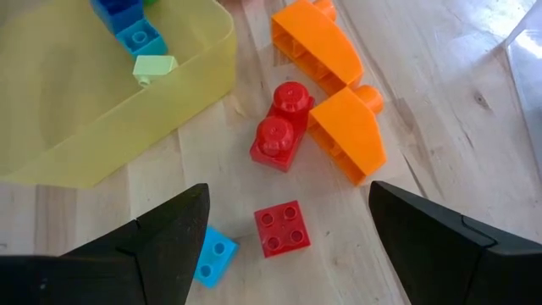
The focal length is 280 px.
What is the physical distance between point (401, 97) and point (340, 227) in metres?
0.13

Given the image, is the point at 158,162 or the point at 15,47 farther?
the point at 15,47

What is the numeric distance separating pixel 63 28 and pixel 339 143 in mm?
317

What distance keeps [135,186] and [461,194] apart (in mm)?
256

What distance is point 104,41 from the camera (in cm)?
28.5

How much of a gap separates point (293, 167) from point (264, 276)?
0.08 metres

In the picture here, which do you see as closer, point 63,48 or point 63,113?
point 63,113

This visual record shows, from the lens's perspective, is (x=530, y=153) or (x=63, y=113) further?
(x=63, y=113)

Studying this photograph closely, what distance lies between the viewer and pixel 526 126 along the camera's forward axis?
0.22 meters

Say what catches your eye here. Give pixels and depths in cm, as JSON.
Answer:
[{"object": "red two-stud brick", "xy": [279, 130], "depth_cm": 19.5}, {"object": "light blue brick", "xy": [216, 256], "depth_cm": 18.2}, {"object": "red square brick", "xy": [281, 229], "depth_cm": 18.6}]

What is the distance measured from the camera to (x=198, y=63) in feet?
0.67

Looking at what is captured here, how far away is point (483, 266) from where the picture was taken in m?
0.06

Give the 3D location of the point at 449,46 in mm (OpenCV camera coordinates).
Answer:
(170, -99, 258)

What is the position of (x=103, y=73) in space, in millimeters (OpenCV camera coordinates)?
(-163, -77, 269)

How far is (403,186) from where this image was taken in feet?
0.69

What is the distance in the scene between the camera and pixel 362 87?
21.8 cm

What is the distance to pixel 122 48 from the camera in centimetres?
28.0

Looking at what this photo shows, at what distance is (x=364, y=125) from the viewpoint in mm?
198
